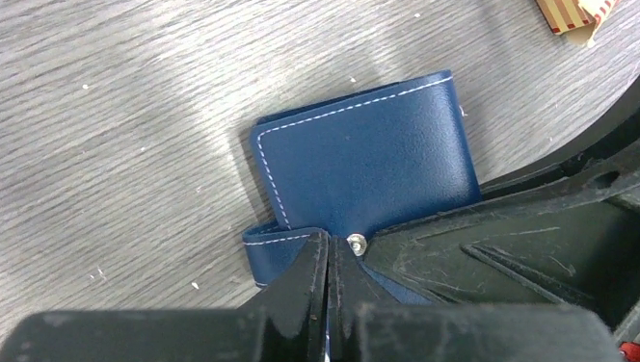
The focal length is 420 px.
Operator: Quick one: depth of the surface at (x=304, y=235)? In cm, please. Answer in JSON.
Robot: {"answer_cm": 15.2}
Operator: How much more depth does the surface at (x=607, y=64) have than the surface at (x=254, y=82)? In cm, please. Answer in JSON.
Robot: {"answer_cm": 8.9}
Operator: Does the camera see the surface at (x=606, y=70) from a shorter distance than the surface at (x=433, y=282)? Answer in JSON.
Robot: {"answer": false}
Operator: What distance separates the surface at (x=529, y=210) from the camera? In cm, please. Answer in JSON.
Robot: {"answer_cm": 13.1}
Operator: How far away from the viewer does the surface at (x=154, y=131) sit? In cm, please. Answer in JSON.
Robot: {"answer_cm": 14.8}
